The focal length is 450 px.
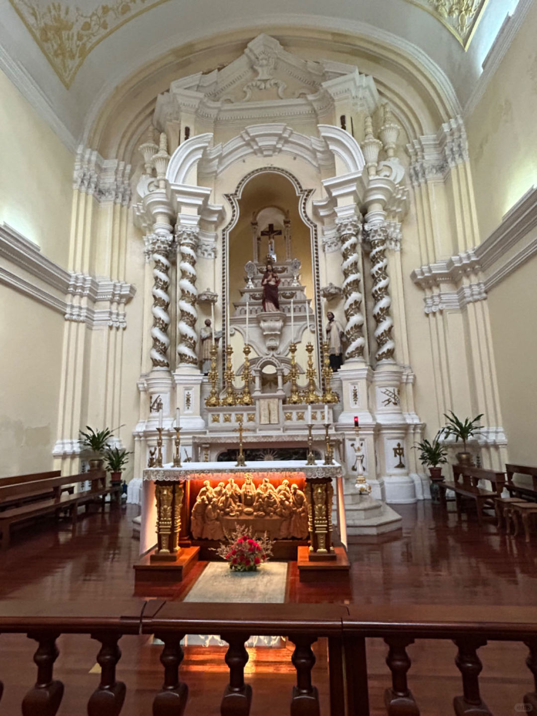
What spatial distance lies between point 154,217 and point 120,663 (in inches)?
348

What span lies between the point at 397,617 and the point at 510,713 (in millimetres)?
1370

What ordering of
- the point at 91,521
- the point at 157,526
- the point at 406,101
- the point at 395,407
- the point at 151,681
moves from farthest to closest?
the point at 406,101 → the point at 395,407 → the point at 91,521 → the point at 157,526 → the point at 151,681

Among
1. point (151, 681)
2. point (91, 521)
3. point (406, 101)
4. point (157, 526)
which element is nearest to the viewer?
point (151, 681)

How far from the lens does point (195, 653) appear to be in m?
2.75

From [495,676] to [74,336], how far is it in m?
8.88

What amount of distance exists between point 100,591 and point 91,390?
6.49 meters

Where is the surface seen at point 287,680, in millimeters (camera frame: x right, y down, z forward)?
(98, 1699, 2375)

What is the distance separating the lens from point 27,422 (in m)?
7.74

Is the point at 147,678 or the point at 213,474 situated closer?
the point at 147,678

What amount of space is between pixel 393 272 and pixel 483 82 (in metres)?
3.69

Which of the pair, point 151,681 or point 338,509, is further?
point 338,509

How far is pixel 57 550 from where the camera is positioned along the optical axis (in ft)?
16.8

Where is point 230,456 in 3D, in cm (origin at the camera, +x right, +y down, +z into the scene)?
(-69, 180, 830)

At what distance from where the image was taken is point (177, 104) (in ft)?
33.8

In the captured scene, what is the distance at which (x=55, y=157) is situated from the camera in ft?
29.7

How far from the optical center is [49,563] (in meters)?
4.59

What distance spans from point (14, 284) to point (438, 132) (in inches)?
354

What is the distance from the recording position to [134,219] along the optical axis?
1043 centimetres

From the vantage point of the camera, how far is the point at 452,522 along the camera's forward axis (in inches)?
247

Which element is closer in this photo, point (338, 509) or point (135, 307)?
point (338, 509)

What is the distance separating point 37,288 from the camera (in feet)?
26.5

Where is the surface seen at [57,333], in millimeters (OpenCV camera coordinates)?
(-4167, -491, 8906)
